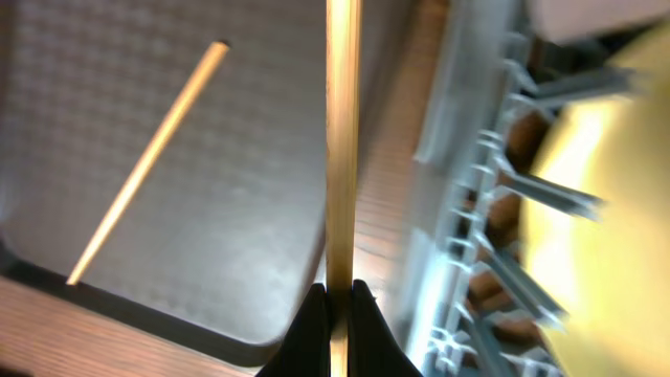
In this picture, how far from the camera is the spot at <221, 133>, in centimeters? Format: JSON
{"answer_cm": 25.4}

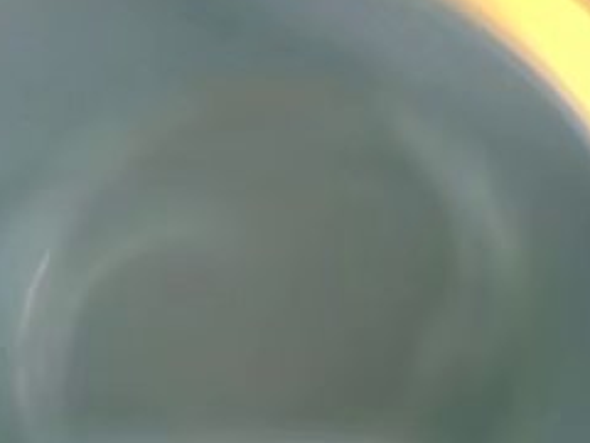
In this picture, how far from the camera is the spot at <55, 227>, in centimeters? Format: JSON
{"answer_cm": 16.6}

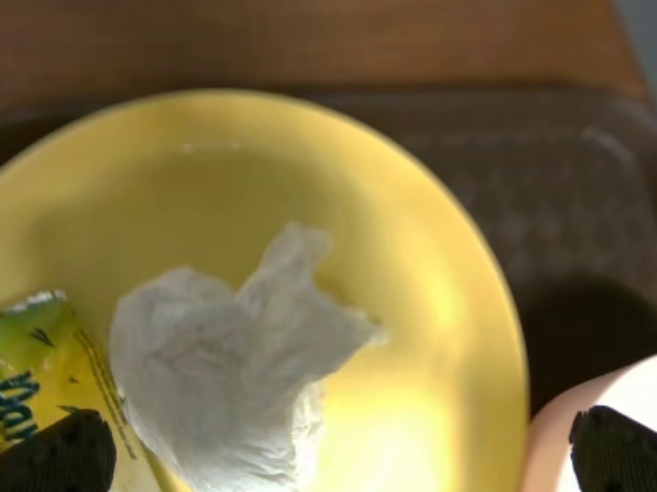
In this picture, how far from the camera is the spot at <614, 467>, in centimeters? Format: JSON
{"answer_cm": 8.1}

